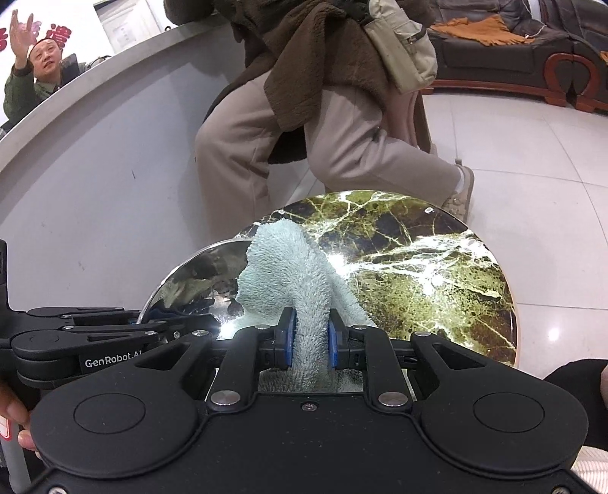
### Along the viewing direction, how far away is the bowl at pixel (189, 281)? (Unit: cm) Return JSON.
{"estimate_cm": 20.9}

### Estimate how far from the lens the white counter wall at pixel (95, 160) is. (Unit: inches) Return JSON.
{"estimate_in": 19.2}

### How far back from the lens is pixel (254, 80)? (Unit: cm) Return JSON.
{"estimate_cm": 62.9}

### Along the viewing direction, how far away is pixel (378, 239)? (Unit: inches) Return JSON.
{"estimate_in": 10.2}

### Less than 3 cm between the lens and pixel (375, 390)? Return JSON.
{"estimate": false}

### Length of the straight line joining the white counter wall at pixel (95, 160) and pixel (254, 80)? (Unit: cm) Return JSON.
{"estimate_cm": 44.0}

